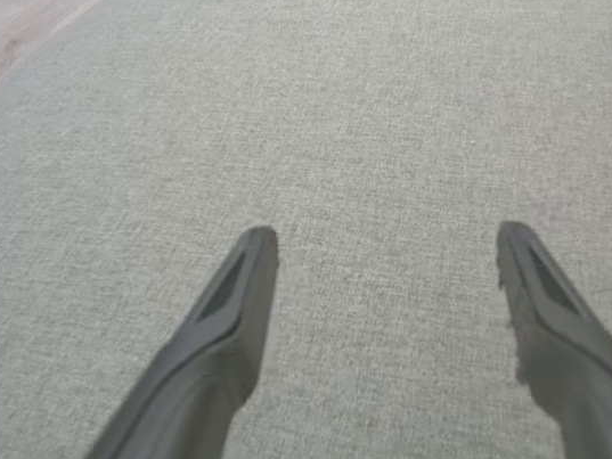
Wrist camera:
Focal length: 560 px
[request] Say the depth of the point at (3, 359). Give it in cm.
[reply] 18.3 cm.
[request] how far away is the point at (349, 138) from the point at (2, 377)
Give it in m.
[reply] 0.141 m.
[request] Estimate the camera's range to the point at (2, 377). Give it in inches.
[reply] 7.1 in.
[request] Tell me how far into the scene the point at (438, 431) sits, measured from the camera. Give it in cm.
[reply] 15.2 cm.
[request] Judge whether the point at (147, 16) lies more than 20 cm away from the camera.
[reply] Yep.
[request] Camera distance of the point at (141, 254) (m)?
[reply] 0.200 m.
